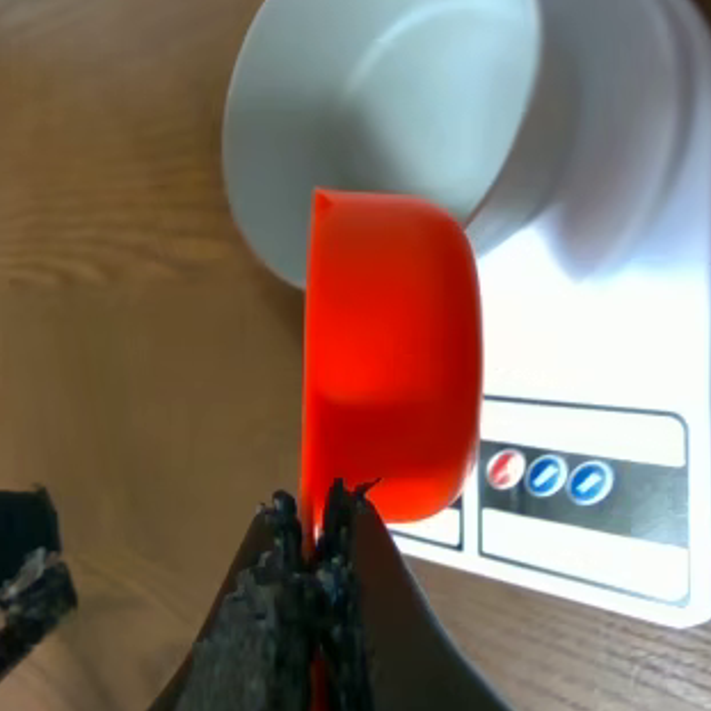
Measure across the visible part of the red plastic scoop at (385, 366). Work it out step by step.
Physical span ≈ 2.7 cm
Opposite edges: (304, 364), (480, 370)
Span in pixels = √((480 - 304)² + (370 - 364)²) = 176 px
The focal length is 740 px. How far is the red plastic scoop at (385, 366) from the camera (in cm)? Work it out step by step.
Distance = focal length × physical span / span in pixels = 740 × 2.7 / 176 = 11.4 cm
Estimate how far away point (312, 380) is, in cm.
11.2
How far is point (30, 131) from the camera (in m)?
0.56
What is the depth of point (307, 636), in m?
0.07
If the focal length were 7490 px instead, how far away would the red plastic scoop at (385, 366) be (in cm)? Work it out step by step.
Distance = focal length × physical span / span in pixels = 7490 × 2.7 / 176 = 114.9 cm
